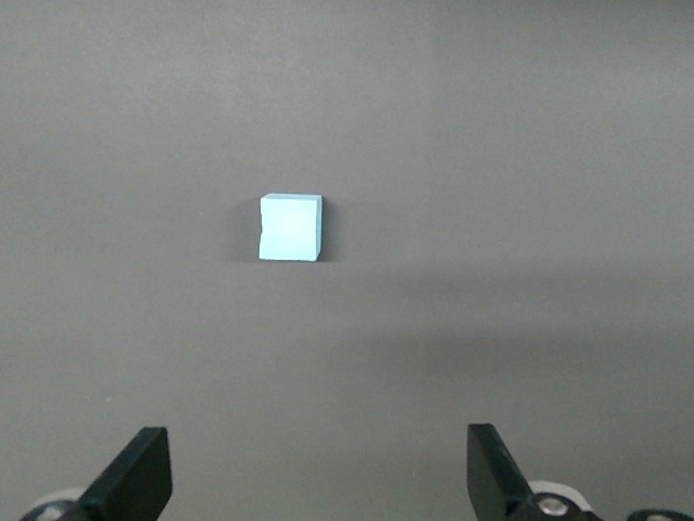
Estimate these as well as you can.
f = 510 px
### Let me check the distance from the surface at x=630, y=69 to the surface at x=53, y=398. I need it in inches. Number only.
29.4

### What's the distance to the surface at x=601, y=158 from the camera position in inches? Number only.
21.2

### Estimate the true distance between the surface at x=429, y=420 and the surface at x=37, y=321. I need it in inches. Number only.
18.7

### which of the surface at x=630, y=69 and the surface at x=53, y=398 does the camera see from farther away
surface at x=53, y=398

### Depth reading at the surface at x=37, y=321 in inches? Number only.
23.4

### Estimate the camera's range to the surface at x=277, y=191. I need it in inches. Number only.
22.0

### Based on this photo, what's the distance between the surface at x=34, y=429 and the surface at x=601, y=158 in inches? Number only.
28.8

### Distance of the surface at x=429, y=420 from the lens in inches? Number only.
23.8

